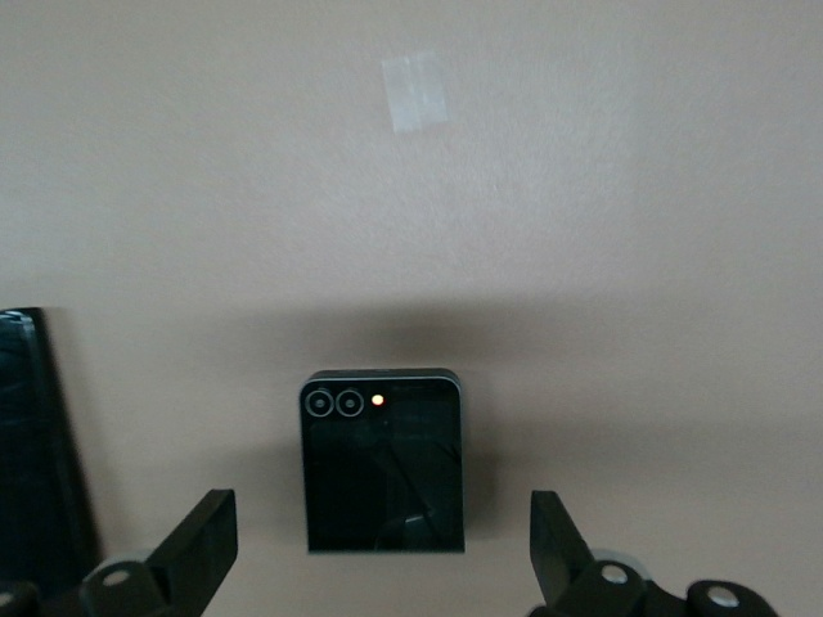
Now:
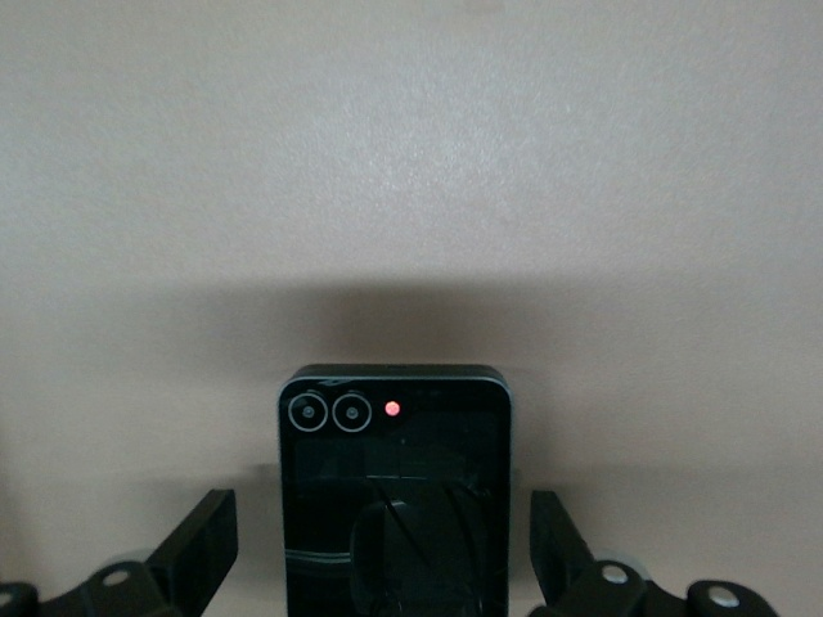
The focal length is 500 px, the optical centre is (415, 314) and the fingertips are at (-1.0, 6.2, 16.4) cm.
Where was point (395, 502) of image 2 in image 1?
[382, 462]
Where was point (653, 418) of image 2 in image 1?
[570, 406]
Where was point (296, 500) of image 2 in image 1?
[313, 466]
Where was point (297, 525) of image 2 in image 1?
[314, 484]
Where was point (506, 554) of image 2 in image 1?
[461, 503]
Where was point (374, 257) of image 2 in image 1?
[364, 292]
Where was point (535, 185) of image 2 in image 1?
[474, 241]
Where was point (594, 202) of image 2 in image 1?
[517, 251]
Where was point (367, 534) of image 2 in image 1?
[365, 489]
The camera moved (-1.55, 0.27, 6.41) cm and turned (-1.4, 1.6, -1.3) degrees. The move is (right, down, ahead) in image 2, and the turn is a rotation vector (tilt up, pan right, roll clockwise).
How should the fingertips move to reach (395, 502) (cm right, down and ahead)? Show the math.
Same point in image 1: (382, 462)
Lens distortion: small
With the camera's turn undone = (382, 462) rotated by (1.4, -1.6, 1.3) degrees = (365, 448)
Shift in y = 448 - 502 = -54 px
Pixels from centre = 448 - 314 = 134 px
Depth = (focal length · move down - pixels from centre · move ahead) / shift = (500 · 0.27 - 134 · 6.41) / (-54) = (135 - 858.94) / (-54) = -723.94 / (-54) = 13.4 cm
Right of the camera = (x - centre x) · depth / focal length = (395 - 415) · 13.4 / 500 = -0.5 cm
Down from the camera = (y - centre y) · depth / focal length = (502 - 314) · 13.4 / 500 = 5.0 cm
From the fingertips = (right, down, depth) - fingertips = (-0.5, 5.0, 13.4) - (-1.0, 6.2, 16.4) = (0.5, -1.2, -3.0) cm
Between the fingers? maybe
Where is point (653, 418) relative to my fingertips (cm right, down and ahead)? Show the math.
Same point in image 1: (570, 406)
Lens distortion: small
With the camera's turn undone = (570, 406) rotated by (1.4, -1.6, 1.3) degrees = (552, 396)
Shift in x = 552 - 653 = -101 px
Pixels from centre = 552 - 415 = 137 px
Depth = (focal length · move right - pixels from centre · move ahead) / shift = (500 · (-1.55) - 137 · 6.41) / (-101) = (-775 - 878.17) / (-101) = -1653.17 / (-101) = 16.4 cm
Right of the camera = (x - centre x) · depth / focal length = (653 - 415) · 16.4 / 500 = 7.8 cm
Down from the camera = (y - centre y) · depth / focal length = (418 - 314) · 16.4 / 500 = 3.4 cm
From the fingertips = (right, down, depth) - fingertips = (7.8, 3.4, 16.4) - (-1.0, 6.2, 16.4) = (8.8, -2.8, 0.0) cm
Between the fingers? no
